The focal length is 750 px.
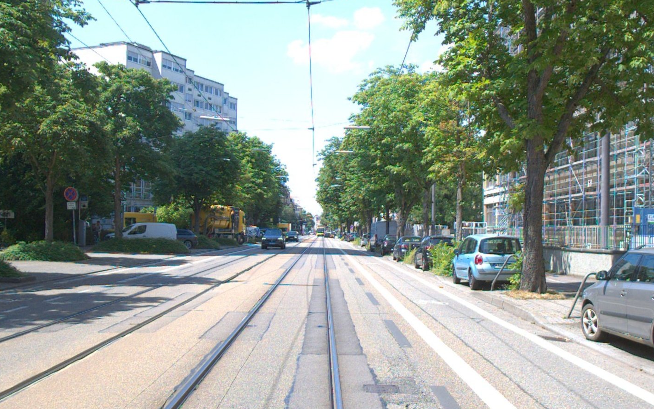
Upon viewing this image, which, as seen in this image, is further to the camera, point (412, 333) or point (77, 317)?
point (77, 317)

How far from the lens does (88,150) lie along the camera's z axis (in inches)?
1314

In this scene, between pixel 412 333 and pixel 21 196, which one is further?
pixel 21 196

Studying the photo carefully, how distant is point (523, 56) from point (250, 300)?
849cm

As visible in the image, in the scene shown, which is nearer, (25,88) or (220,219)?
(25,88)

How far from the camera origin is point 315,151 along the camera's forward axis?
79.9 m

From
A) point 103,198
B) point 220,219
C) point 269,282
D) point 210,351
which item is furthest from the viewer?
point 220,219

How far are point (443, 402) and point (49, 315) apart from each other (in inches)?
349

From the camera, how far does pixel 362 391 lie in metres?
7.21

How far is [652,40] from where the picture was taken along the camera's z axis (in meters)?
14.6

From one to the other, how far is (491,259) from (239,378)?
14919 millimetres

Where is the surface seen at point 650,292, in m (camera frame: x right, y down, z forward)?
(4.38, 1.13, 9.97)

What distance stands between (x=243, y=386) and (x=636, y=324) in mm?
5961

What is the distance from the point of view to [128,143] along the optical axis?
148 ft

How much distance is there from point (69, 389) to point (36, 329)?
4.64 metres

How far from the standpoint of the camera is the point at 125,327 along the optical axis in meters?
11.7

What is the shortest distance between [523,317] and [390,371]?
7.52m

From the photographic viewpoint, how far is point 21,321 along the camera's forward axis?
12.5 metres

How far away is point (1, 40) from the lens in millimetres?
18958

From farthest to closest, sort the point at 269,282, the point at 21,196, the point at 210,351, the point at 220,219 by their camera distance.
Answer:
the point at 220,219
the point at 21,196
the point at 269,282
the point at 210,351

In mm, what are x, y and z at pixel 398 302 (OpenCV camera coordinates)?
(1614, 2107, 16777)

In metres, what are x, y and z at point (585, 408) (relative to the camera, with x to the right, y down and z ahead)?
(2.40, 1.80, 6.83)

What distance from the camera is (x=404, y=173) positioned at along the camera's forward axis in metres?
38.2
